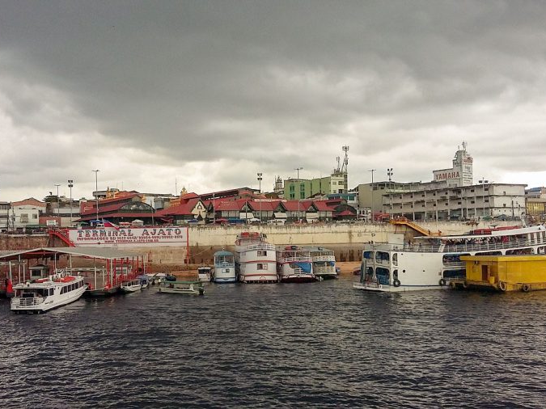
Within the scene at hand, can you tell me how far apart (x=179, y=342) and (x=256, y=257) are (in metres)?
37.6

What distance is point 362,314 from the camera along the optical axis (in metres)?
49.3

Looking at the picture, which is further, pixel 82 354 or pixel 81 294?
pixel 81 294

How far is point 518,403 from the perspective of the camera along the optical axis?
2681 centimetres

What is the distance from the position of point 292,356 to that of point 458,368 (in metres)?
11.0

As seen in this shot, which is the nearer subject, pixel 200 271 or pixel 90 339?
pixel 90 339

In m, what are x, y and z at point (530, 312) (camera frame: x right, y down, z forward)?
(25.39, 10.69, 49.68)

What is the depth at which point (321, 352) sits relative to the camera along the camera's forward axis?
118ft

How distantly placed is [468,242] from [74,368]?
56931 millimetres

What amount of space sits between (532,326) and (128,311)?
126 feet

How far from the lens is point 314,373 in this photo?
104ft

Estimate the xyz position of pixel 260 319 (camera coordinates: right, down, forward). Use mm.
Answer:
(-1237, 10945, 47041)

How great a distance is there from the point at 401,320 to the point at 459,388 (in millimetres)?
17350

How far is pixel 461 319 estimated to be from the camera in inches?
1829

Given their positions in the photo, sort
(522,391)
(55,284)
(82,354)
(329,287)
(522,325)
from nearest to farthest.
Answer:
1. (522,391)
2. (82,354)
3. (522,325)
4. (55,284)
5. (329,287)

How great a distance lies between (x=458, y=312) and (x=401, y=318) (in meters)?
6.65

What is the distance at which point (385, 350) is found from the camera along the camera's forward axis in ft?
120

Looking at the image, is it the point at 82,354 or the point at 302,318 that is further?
the point at 302,318

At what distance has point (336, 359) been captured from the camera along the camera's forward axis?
113 feet

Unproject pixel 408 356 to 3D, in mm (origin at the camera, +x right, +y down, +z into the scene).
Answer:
(9497, 10685, 34981)

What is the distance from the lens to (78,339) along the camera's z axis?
39.9 m

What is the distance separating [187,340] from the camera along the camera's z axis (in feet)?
129

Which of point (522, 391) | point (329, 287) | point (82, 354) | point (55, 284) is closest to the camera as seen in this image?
point (522, 391)
